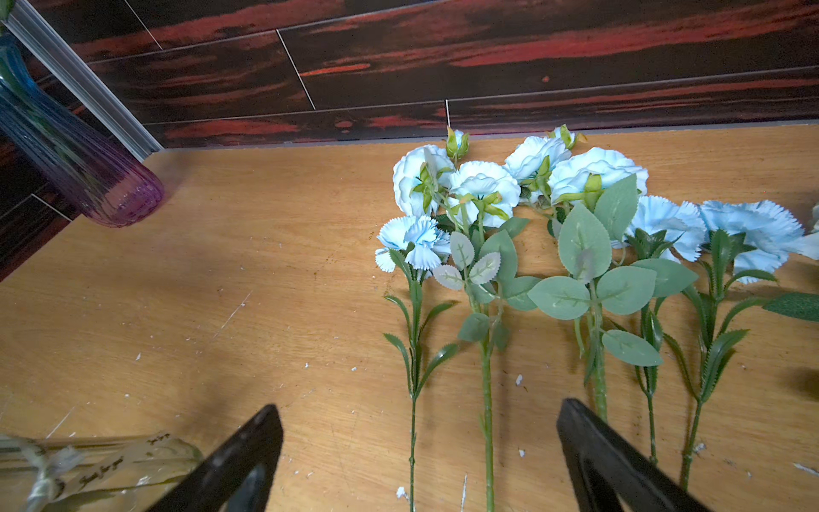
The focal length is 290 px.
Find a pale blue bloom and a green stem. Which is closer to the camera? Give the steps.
Pale blue bloom: pixel (405, 230), depth ≈ 26.1 cm
Green stem: pixel (692, 436), depth ≈ 18.3 cm
Compare the depths: 18.3 < 26.1
Answer: green stem
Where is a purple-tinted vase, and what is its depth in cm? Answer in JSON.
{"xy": [100, 178], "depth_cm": 41.9}
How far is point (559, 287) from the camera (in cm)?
22.0
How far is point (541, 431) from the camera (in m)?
0.20
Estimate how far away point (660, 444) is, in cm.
18.5
